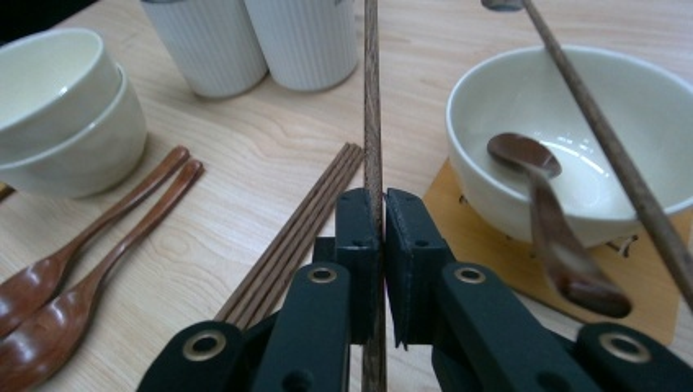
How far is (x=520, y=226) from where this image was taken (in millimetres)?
170

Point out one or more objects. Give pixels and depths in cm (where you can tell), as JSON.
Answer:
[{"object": "brown spoon", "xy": [543, 209]}, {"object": "white ceramic bowl", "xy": [491, 105], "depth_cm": 22.1}]

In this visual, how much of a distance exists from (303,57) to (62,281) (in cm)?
23.7

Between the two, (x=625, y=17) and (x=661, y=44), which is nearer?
(x=661, y=44)

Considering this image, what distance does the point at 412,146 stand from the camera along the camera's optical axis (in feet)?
0.88

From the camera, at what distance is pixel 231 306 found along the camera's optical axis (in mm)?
209

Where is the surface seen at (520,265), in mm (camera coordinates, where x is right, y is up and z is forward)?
(99, -39, 199)

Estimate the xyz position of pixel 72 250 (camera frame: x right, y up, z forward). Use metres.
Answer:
(-0.187, -0.038, 0.242)

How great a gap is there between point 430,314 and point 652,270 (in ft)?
0.60

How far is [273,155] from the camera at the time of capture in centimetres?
28.3

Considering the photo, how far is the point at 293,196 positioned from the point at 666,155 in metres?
0.22

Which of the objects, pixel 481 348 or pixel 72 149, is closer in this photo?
pixel 481 348

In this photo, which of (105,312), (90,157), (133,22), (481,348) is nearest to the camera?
(481,348)

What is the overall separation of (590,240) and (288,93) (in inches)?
10.35

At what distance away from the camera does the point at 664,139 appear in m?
0.18

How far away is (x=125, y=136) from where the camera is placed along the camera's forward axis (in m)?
0.26

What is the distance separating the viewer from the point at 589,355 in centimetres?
5.5

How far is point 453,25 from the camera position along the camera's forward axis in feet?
1.17
